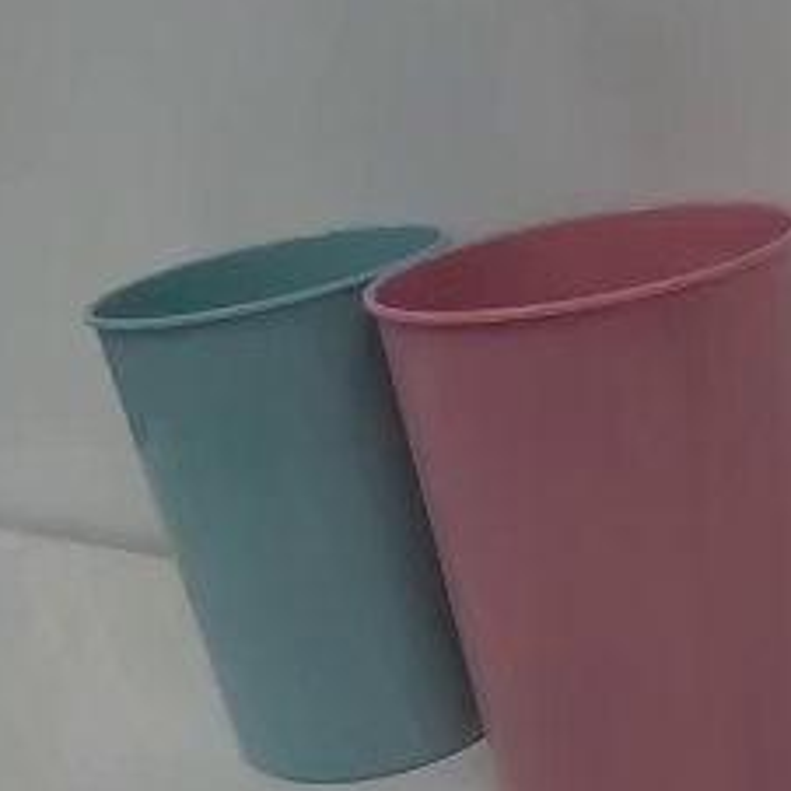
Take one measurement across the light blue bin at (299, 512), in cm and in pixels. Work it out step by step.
Physical size ~ 26.4 cm
Edge pixels: (261, 248), (359, 778)
Apparent size = sqrt((359 - 261)**2 + (778 - 248)**2) = 539 px
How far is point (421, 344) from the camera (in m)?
0.466
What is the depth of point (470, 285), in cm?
56.7
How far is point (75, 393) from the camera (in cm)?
92.7
